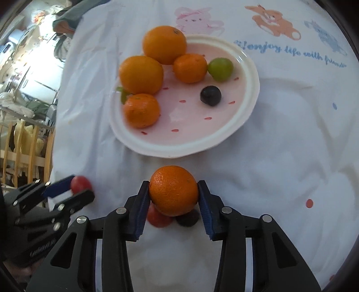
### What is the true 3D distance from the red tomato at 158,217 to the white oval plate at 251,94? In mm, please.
151 mm

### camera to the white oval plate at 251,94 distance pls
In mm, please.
115 mm

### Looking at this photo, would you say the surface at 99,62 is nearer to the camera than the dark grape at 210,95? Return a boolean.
False

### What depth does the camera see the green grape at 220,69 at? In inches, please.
5.3 in

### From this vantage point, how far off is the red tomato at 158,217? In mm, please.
119 mm

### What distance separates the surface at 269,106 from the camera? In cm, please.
12.0 cm

